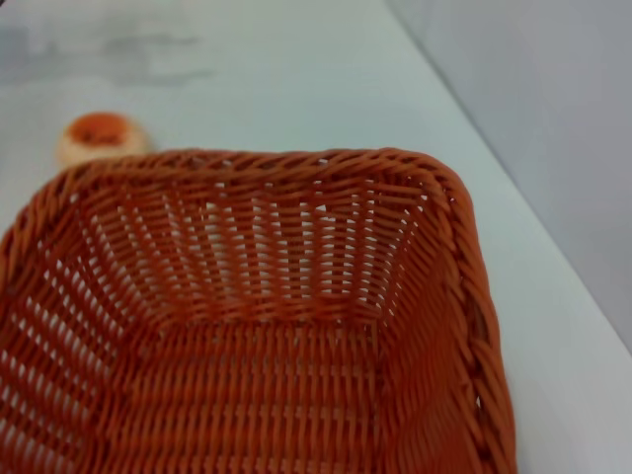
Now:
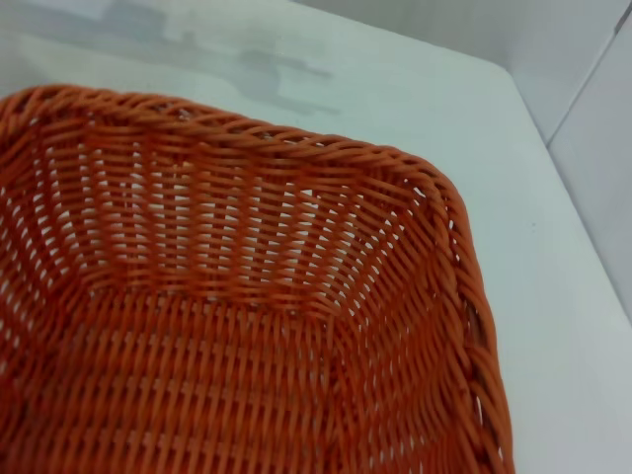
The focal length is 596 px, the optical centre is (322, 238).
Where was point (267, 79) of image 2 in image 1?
[141, 68]
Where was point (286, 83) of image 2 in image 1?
[161, 65]
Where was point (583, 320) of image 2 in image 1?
[473, 196]
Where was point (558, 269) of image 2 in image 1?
[446, 157]
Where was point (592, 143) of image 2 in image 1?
[452, 32]
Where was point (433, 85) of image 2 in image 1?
[302, 20]
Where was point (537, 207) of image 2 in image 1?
[419, 107]
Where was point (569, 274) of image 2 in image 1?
[456, 158]
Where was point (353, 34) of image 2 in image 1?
out of view
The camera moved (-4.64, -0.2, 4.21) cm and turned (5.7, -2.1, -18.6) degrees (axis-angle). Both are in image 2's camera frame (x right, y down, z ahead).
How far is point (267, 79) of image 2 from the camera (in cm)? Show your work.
In image 1: (141, 68)
Lens distortion: small
With the camera's turn undone = (141, 68) rotated by (-5.7, 2.1, 18.6) degrees = (221, 88)
Disparity in x = 221 - 267 = -46 px
Pixels from centre = 221 - 322 = -101 px
Depth = (focal length * move right - pixels from centre * move ahead) / disparity = (596 * (-4.64) - (-101) * 4.21) / (-46) = (-2765.44 - (-425.21)) / (-46) = -2340.23 / (-46) = 50.9 cm
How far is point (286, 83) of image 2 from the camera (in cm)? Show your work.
In image 1: (161, 65)
Lens distortion: small
With the camera's turn undone = (161, 65) rotated by (-5.7, 2.1, 18.6) degrees = (240, 91)
Disparity in x = 240 - 286 = -46 px
Pixels from centre = 240 - 322 = -82 px
Depth = (focal length * move right - pixels from centre * move ahead) / disparity = (596 * (-4.64) - (-82) * 4.21) / (-46) = (-2765.44 - (-345.22)) / (-46) = -2420.22 / (-46) = 52.6 cm
